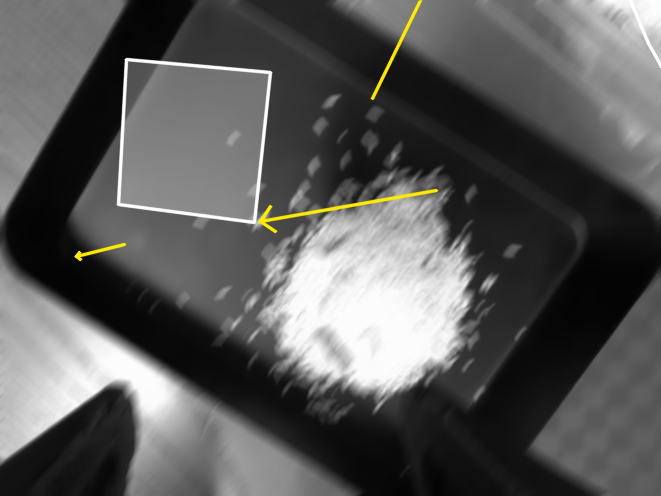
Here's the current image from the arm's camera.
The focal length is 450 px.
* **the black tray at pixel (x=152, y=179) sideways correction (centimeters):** left 6
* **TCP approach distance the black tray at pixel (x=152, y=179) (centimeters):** 17
